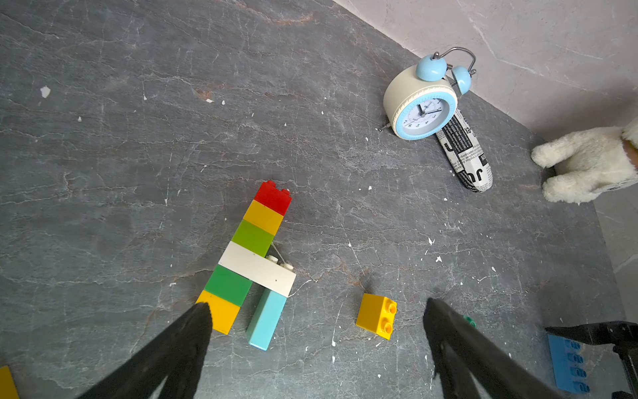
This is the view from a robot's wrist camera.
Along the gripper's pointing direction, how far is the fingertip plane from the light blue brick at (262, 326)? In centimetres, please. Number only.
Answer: 5.1
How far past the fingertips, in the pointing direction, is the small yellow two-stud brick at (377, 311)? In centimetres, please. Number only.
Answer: 8.2
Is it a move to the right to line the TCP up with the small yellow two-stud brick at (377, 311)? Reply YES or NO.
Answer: YES
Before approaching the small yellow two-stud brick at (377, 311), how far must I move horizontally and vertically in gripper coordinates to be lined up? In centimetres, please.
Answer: right by 5.7 / down by 10.7
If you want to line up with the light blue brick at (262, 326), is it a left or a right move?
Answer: left
